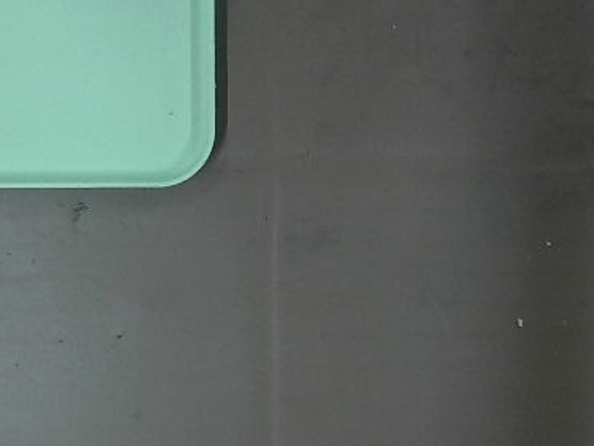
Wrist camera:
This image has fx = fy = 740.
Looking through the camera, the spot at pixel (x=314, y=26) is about 44.8cm away.
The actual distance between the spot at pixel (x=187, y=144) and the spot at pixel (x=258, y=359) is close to 14.0cm.
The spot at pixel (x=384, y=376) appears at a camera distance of 46.9cm.
